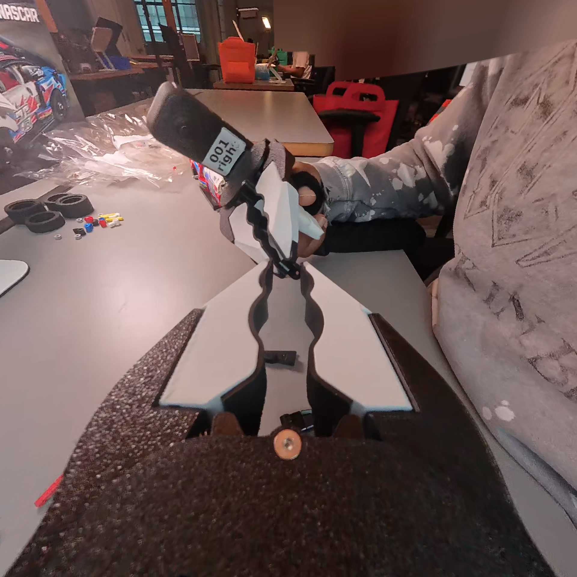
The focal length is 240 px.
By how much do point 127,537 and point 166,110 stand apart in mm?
245

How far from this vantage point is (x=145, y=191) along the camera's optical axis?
466 millimetres

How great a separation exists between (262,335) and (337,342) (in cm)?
16.4

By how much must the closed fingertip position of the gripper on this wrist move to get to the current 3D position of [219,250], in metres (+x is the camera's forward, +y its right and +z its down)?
(0.183, -0.096, -0.038)

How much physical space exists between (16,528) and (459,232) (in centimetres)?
38.8

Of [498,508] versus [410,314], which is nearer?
[498,508]

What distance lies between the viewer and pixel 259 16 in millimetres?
3734

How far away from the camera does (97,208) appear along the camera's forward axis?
41.4cm

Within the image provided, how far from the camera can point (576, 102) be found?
0.148m

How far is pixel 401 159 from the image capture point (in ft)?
1.092

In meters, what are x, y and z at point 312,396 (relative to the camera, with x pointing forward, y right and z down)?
(0.075, 0.007, 0.033)

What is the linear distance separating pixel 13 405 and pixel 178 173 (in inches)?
17.66

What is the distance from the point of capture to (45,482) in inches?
6.04

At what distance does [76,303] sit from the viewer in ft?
0.851

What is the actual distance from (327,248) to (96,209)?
1.300ft

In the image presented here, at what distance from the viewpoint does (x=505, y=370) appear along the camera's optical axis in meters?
0.174

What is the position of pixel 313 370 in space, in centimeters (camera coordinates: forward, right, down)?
(7.2, 0.7, 2.4)

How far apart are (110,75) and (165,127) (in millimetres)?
3363

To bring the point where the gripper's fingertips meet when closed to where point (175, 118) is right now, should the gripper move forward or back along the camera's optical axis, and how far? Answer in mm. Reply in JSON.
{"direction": "forward", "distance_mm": 44}

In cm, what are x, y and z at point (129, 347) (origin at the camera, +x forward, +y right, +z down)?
(22.4, -14.7, 5.5)

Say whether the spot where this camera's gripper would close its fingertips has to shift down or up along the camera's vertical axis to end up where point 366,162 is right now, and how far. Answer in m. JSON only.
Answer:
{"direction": "up", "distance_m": 0.157}

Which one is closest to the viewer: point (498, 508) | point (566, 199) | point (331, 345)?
point (498, 508)

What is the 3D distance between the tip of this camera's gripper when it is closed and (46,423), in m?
0.212

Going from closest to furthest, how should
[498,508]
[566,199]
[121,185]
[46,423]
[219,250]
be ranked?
[498,508] → [566,199] → [46,423] → [219,250] → [121,185]

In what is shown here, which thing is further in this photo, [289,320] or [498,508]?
[289,320]

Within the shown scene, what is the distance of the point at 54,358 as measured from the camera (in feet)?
0.700
